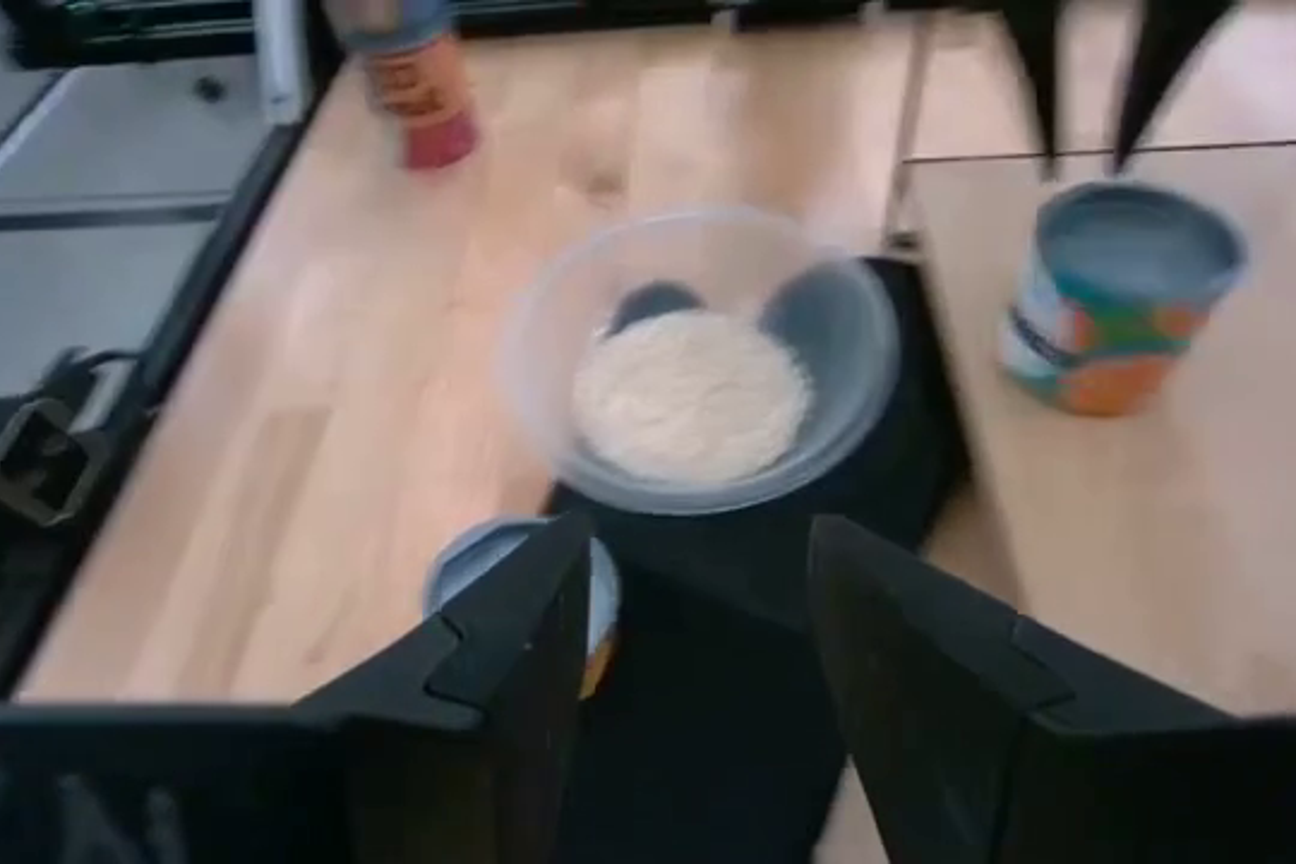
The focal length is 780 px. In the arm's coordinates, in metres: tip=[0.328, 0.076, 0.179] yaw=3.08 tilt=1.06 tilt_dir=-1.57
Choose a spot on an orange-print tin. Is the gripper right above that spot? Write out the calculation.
Orange-print tin: pixel (1138, 250)
Spot straight below the gripper: (727, 836)
Gap right in the image ≈ 0.157 m
Gap up in the image ≈ 0.164 m
Image right, in the arm's axes = (cos(yaw), sin(yaw)) = (cos(3.08), sin(3.08)) = (-0.998, 0.062)
Image up, in the arm's axes = (-sin(yaw), cos(yaw)) = (-0.062, -0.998)
Move = gap right × image right + gap up × image up = 0.157 × (-0.998, 0.062) + 0.164 × (-0.062, -0.998) = (-0.167, -0.154) m
New position = tip + move = (0.328, 0.076) + (-0.167, -0.154) = (0.161, -0.078) m
Distance to move = √((-0.167)² + (-0.154)²) = 0.227 m
Lined up (within 0.02 m)? 0.227 ≥ 0.02, so no
